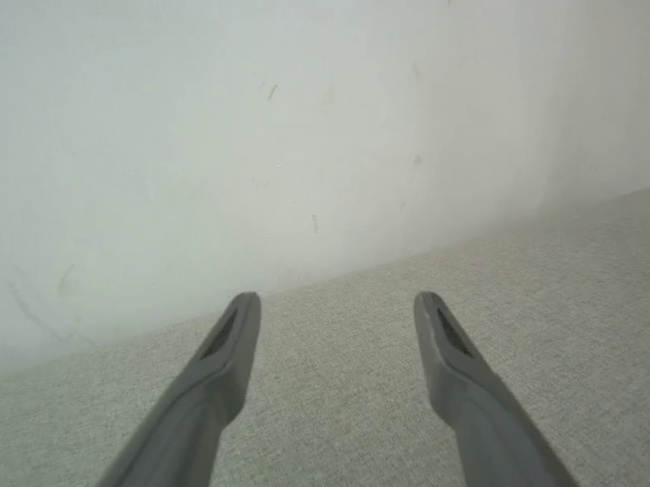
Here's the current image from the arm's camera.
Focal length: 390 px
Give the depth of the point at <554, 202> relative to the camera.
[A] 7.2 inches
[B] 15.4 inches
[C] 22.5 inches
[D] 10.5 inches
C
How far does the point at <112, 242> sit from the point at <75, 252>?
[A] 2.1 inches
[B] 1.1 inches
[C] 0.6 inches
B
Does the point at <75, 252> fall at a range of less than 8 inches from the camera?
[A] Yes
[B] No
B
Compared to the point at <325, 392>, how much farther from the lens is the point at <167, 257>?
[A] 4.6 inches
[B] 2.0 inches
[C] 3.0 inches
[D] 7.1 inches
D
